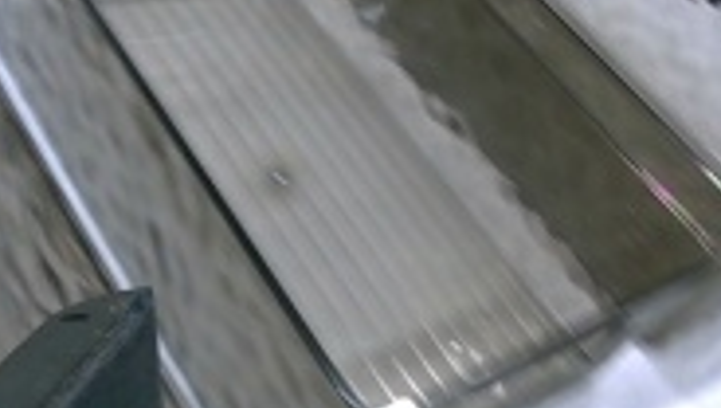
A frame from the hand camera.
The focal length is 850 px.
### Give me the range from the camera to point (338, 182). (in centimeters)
35.4 cm from the camera.

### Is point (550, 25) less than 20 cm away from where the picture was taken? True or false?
False.

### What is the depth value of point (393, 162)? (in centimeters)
That's 37.4 cm.

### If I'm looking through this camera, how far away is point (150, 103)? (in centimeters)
Its depth is about 23.7 cm.

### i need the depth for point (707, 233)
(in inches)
It's roughly 12.2 in from the lens.

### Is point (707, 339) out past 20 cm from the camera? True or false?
True.

